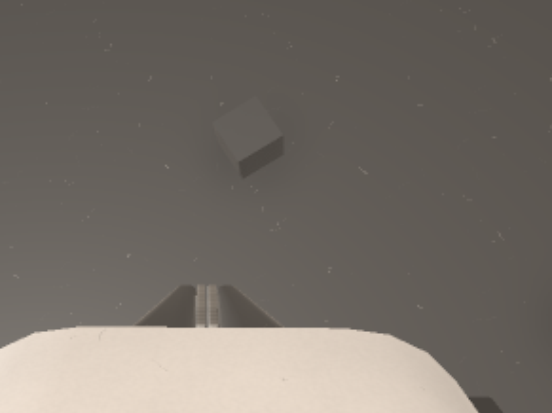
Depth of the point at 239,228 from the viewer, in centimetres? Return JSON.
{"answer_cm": 43}
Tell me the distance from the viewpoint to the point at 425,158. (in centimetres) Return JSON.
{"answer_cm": 45}
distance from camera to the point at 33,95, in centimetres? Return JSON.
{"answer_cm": 47}
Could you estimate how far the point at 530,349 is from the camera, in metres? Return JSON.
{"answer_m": 0.40}
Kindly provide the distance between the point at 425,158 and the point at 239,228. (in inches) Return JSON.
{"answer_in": 6}
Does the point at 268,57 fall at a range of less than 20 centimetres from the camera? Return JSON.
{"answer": false}
